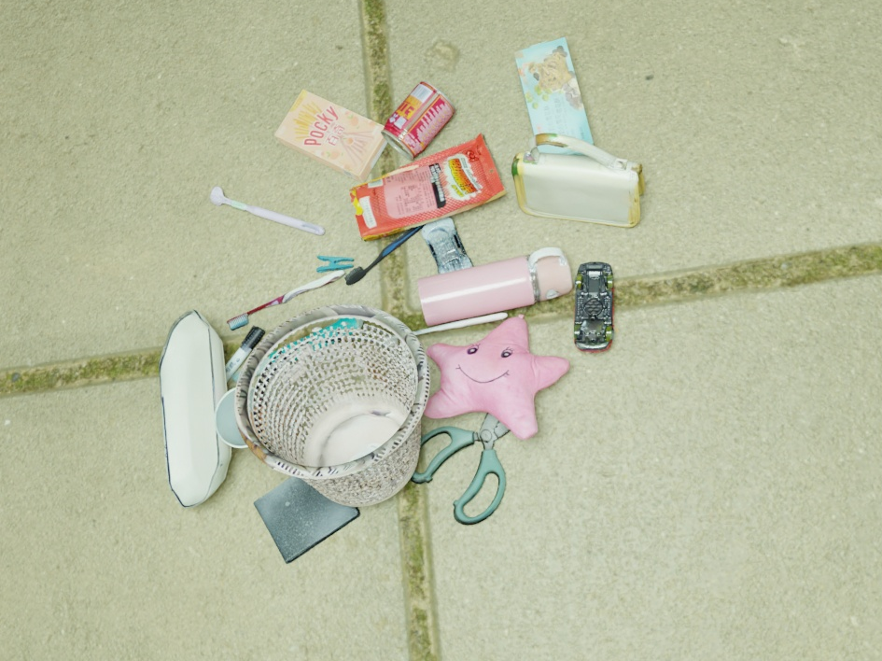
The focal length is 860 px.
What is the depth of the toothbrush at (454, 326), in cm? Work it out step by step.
Edge pixels: (412, 332), (508, 315)
Real size across the view ≈ 13.1 cm
Size in pixels = √((508 - 412)² + (332 - 315)²) = 97 px
Distance = focal length · real size / size in pixels = 860 · 13.1 / 97 = 116.1 cm
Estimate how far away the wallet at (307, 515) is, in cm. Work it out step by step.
Edge pixels: (283, 559), (358, 508)
Real size across the view ≈ 12.0 cm
Size in pixels = √((358 - 283)² + (559 - 508)²) = 91 px
Distance = focal length · real size / size in pixels = 860 · 12.0 / 91 = 113.4 cm
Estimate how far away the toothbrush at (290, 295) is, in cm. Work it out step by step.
Edge pixels: (228, 326), (347, 270)
Real size across the view ≈ 18.6 cm
Size in pixels = √((347 - 228)² + (326 - 270)²) = 132 px
Distance = focal length · real size / size in pixels = 860 · 18.6 / 132 = 121.2 cm
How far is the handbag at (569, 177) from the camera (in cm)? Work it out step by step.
Edge pixels: (512, 171), (643, 187)
Real size across the view ≈ 16.7 cm
Size in pixels = √((643 - 512)² + (187 - 171)²) = 132 px
Distance = focal length · real size / size in pixels = 860 · 16.7 / 132 = 108.8 cm
